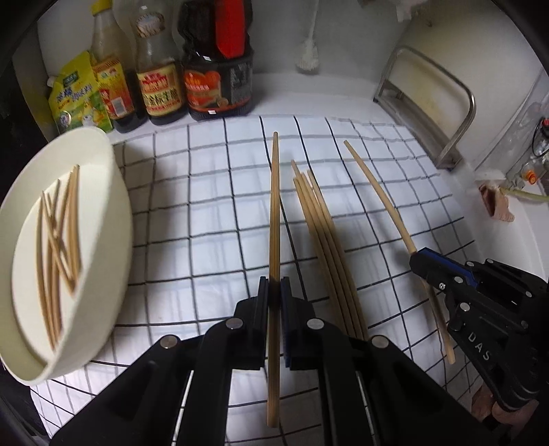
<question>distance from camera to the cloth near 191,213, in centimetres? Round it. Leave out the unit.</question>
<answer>20</answer>
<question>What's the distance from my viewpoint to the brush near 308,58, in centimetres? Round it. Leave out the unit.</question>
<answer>27</answer>
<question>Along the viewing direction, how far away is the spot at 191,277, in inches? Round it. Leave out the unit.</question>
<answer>7</answer>
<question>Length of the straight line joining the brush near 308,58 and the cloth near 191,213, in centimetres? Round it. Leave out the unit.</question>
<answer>32</answer>
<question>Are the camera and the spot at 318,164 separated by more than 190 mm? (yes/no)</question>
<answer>Yes</answer>
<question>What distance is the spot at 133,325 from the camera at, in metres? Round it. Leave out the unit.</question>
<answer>0.14</answer>
